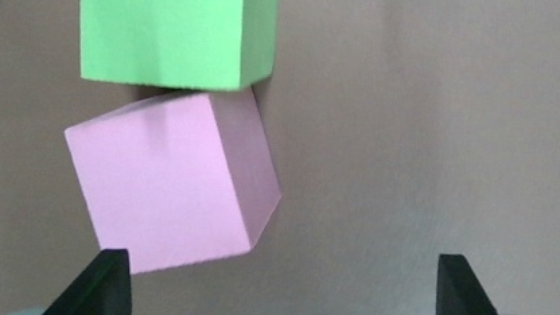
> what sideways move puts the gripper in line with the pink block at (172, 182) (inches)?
1.8 in to the left
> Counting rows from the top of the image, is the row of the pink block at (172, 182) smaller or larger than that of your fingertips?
smaller
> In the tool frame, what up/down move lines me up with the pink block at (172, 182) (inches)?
0.8 in up
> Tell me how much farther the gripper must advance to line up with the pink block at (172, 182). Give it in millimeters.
35 mm
